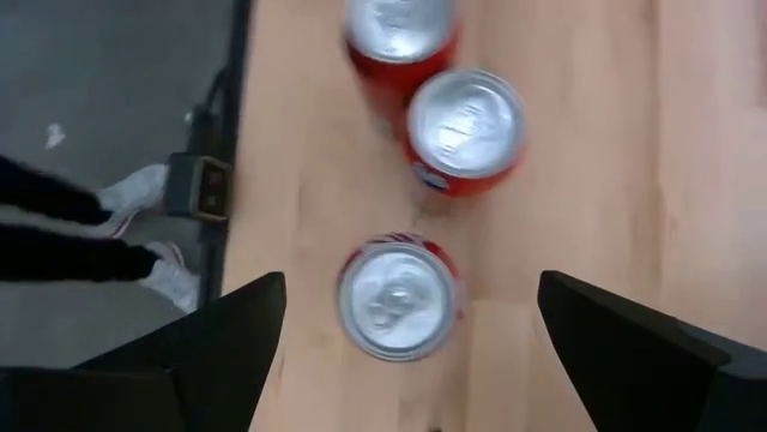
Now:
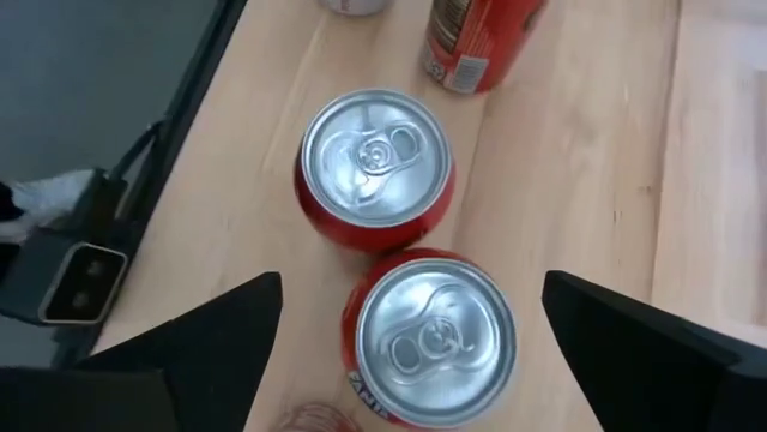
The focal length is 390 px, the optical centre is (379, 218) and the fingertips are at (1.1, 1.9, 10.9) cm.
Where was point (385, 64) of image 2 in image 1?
out of view
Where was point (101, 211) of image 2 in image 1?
[205, 138]
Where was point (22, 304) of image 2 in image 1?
[179, 203]
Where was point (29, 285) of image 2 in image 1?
[179, 190]
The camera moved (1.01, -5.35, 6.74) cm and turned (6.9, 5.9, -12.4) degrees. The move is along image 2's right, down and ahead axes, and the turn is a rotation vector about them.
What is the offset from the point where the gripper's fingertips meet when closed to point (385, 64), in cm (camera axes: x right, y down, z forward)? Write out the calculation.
In image 1: out of view, so can't triangulate
Depth by eye: about 29.0 cm
Right of the camera: about 0.4 cm
Down from the camera: about -11.6 cm
Offset = (right, down, depth) - fingertips = (0.4, -11.6, 29.0) - (1.1, 1.9, 10.9) = (-0.7, -13.5, 18.1) cm
Would the fingertips close on that exact spot? no
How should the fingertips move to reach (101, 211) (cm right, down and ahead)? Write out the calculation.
In image 1: (205, 138)
Lens distortion: small
Without the rotation = (205, 138) rotated by (-6.9, -5.9, 12.4) degrees = (177, 142)
Parallax in x = 177 - 101 = 76 px
Pixels from centre = 177 - 379 = -202 px
Depth = (focal length * move right - pixels from centre * move ahead) / parallax = (390 * 1.01 - (-202) * 6.74) / 76 = (393.9 - (-1361.48)) / 76 = 1755.38 / 76 = 23.1 cm
Right of the camera: about -16.7 cm
Down from the camera: about -0.4 cm
Offset = (right, down, depth) - fingertips = (-16.7, -0.4, 23.1) - (1.1, 1.9, 10.9) = (-17.8, -2.3, 12.2) cm
Would the fingertips close on that exact spot? no
